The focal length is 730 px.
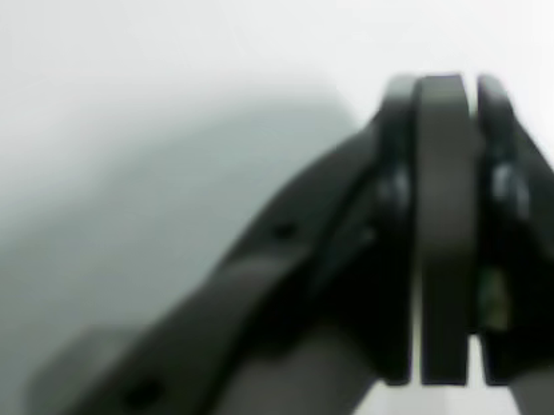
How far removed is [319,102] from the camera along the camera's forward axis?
0.147m

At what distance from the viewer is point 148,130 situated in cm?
14.8

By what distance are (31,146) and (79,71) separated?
0.66 inches

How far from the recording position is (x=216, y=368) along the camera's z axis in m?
0.069

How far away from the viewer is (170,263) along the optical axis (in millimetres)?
152

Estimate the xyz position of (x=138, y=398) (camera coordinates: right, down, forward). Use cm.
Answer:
(-1.1, 1.6, 7.0)

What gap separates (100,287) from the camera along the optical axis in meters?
0.154

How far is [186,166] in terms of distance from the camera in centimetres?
14.9

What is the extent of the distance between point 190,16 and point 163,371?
0.090 m

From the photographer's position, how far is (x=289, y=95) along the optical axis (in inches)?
5.77

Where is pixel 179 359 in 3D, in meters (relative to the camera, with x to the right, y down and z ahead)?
(-0.008, 0.013, 0.071)

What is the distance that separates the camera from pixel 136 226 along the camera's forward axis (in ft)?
0.497

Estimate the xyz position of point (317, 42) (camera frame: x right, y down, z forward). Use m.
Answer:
(0.008, -0.033, 0.145)

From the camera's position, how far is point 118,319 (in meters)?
0.154
